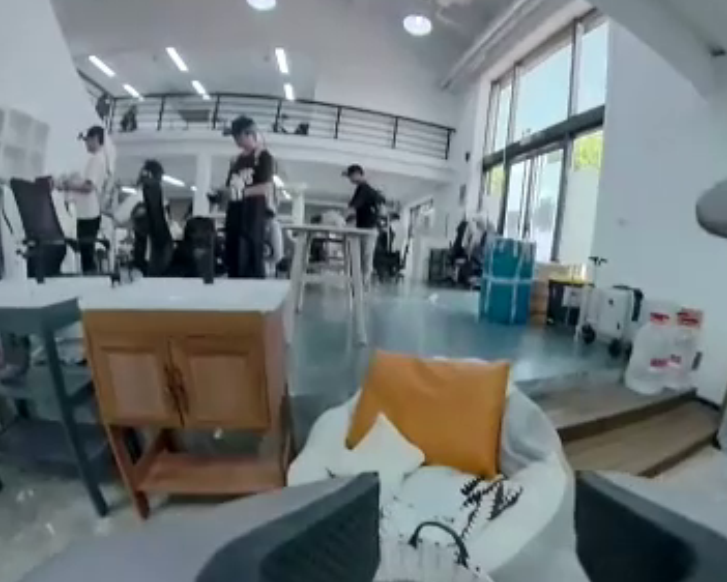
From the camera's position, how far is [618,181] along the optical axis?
2488mm

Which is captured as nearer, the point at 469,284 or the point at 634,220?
the point at 634,220

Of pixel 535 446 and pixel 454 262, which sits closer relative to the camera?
pixel 535 446

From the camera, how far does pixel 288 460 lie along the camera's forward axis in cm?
116.8

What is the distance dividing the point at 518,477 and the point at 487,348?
5.051 ft

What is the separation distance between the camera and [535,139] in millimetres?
4363

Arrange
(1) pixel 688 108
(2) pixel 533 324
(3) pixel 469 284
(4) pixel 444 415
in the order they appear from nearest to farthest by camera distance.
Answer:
(4) pixel 444 415 → (1) pixel 688 108 → (2) pixel 533 324 → (3) pixel 469 284

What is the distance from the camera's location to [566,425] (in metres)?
1.19

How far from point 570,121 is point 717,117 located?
95.15 inches

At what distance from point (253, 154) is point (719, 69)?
406.4cm

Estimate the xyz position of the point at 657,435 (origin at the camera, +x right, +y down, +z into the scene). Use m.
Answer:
(1.555, 0.811, 1.090)

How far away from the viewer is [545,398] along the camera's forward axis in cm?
147.9

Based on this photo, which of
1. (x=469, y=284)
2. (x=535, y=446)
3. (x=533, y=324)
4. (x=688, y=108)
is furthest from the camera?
(x=469, y=284)

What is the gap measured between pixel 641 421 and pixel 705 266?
1.53 m

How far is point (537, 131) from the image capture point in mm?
4328

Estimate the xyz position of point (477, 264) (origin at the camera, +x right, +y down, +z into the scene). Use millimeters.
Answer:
(2181, -562, 5862)

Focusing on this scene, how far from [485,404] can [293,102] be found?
761.1 centimetres

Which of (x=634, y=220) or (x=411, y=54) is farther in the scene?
(x=411, y=54)

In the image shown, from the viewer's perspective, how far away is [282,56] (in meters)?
6.34

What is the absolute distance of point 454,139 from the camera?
7083mm

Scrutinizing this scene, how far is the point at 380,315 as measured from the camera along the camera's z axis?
3231 mm

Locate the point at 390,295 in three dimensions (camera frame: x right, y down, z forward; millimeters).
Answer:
(383, 58, 4656)

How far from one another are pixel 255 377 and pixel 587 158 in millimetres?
4554
